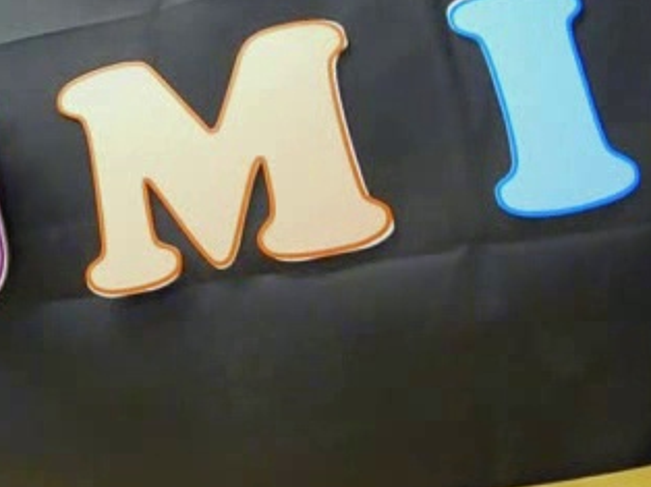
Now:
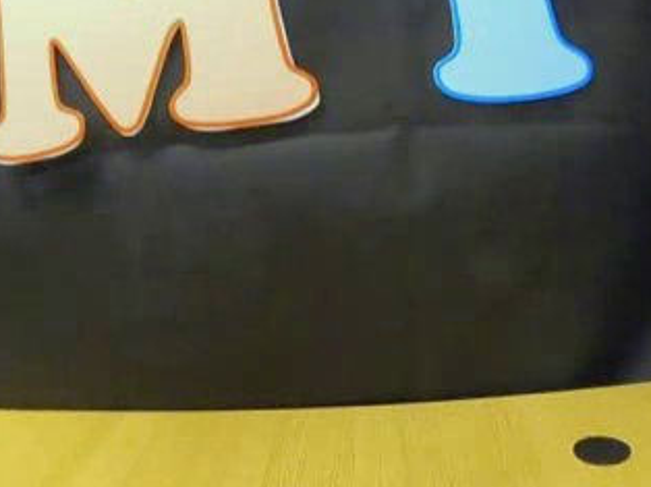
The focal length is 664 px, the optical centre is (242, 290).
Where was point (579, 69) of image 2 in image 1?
[627, 175]
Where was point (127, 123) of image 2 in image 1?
[220, 257]
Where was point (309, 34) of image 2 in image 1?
[379, 162]
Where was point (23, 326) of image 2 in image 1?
[132, 437]
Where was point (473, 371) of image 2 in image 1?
[548, 459]
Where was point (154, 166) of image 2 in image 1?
[246, 294]
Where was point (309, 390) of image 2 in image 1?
[399, 486]
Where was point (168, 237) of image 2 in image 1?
[265, 354]
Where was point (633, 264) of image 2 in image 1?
out of view
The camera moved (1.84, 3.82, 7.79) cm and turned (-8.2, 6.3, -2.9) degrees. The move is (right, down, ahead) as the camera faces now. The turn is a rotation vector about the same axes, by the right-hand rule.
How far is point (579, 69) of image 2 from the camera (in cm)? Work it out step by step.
Same point in image 1: (627, 175)
Lens distortion: too large to triangulate
Depth by eye ≈ 63.1 cm
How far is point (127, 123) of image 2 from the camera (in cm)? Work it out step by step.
Same point in image 1: (220, 257)
Lens distortion: too large to triangulate
Depth by eye ≈ 71.2 cm
